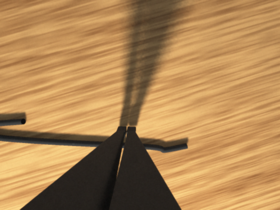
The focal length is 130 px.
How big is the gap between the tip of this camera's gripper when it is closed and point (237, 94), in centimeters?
14.2

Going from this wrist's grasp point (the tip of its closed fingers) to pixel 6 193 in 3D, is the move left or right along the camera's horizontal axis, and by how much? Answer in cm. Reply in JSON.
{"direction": "left", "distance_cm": 15.0}

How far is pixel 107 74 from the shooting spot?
14.6 cm

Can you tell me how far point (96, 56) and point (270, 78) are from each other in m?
0.211

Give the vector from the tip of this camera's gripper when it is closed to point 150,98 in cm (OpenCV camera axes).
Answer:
(2.8, -3.6, 0.1)

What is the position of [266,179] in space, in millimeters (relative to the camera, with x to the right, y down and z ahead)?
(176, 103, 179)

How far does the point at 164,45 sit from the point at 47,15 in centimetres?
12.7

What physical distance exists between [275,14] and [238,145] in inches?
6.33

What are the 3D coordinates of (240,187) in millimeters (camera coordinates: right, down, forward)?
(140, 115, 178)

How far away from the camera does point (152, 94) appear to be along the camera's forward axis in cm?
15.2

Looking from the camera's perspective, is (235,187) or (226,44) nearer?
(226,44)

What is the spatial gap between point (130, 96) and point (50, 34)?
108 mm

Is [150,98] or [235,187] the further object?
[235,187]

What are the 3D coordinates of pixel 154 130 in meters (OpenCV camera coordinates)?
(0.018, 0.031, 0.159)

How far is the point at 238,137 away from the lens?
0.167 meters

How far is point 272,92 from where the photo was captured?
16.1cm

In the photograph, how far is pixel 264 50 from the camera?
0.153m

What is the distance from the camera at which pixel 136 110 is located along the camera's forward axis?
0.154 m

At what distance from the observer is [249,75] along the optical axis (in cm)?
15.6

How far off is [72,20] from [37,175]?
0.606ft

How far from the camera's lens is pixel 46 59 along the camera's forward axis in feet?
0.458

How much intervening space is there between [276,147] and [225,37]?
0.161 meters

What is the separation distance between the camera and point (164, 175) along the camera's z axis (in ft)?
0.553

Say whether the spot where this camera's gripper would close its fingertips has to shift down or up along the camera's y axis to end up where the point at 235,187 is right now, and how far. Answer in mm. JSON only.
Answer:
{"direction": "down", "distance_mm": 85}
